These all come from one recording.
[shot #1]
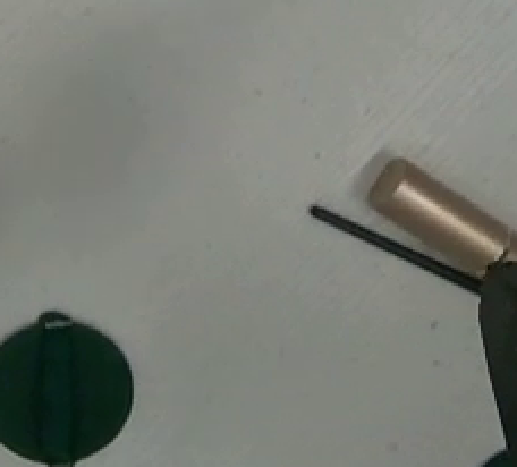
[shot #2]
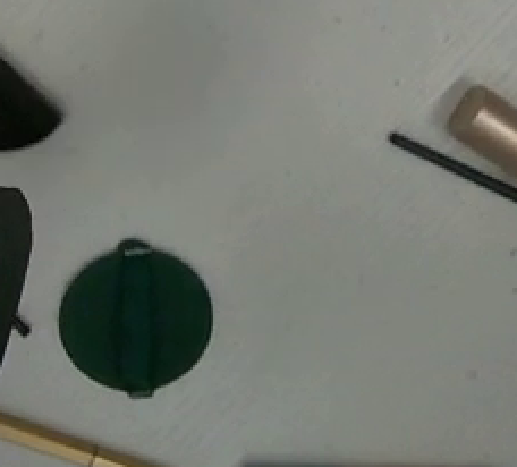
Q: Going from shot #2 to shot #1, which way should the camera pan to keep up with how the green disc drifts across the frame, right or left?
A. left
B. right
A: A
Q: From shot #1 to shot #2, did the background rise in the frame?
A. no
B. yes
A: B
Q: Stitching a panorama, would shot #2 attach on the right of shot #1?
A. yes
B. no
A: B
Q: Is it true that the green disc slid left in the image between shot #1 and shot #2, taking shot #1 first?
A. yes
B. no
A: B
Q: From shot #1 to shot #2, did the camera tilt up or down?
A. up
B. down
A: B
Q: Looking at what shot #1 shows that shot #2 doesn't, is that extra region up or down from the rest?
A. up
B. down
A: A
